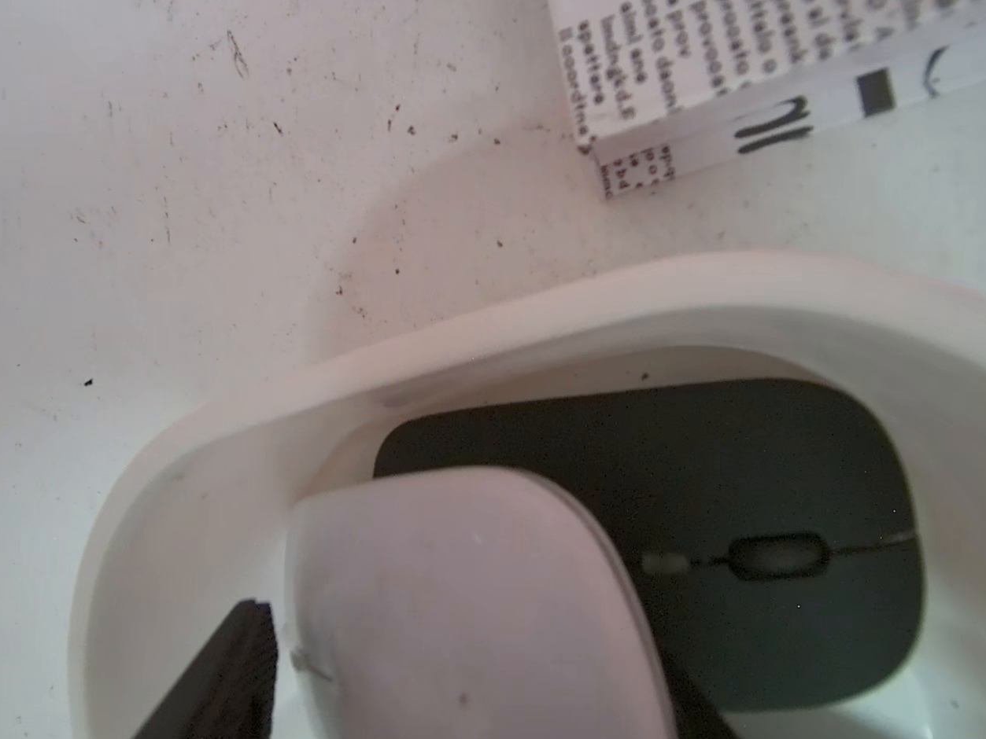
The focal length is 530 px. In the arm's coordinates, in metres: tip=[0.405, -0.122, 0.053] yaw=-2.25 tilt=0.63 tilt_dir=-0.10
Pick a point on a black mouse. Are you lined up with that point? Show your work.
Black mouse: at (716, 509)
Where the gripper would land if lowered vertically: (514, 554)
Error right in the picture ~ 0.044 m
Error up in the picture ~ 0.022 m
Picture right, in the arm's axes = (cos(yaw), sin(yaw)) = (cos(-2.25), sin(-2.25)) = (-0.628, -0.778)
Picture up, in the arm's axes = (-sin(yaw), cos(yaw)) = (0.778, -0.628)
Move = error right * picture right + error up * picture up = 0.044 * (-0.628, -0.778) + 0.022 * (0.778, -0.628) = (-0.011, -0.048) m
New position = tip + move = (0.405, -0.122) + (-0.011, -0.048) = (0.394, -0.170) m
Length of the move = sqrt((-0.011)**2 + (-0.048)**2) = 0.049 m
Lined up (within 0.02 m)? 0.049 >= 0.02, so no
